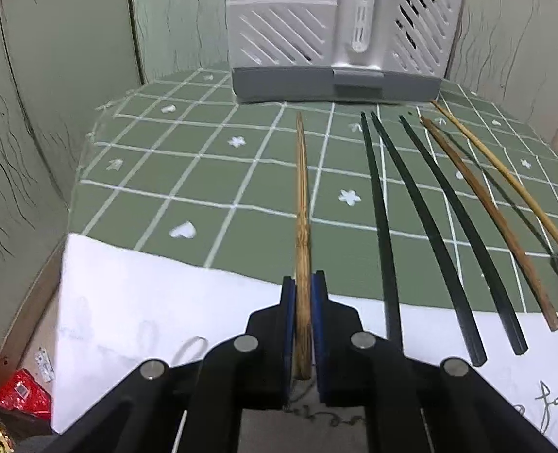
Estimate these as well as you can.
* **camera-to-green checked tablecloth at pixel [212, 162] distance:** 22 cm
* **the grey slotted utensil holder at pixel [338, 36] depth value:** 25 cm
* **point [296, 440] depth:** 10 cm
* **estimated depth of point [426, 164]:** 22 cm
* **lens-to-speckled wooden chopstick at pixel [301, 191] distance:** 20 cm
* **point [76, 136] depth from viewpoint:** 63 cm
* **relative depth point [190, 75] wrt point [246, 377]:** 29 cm
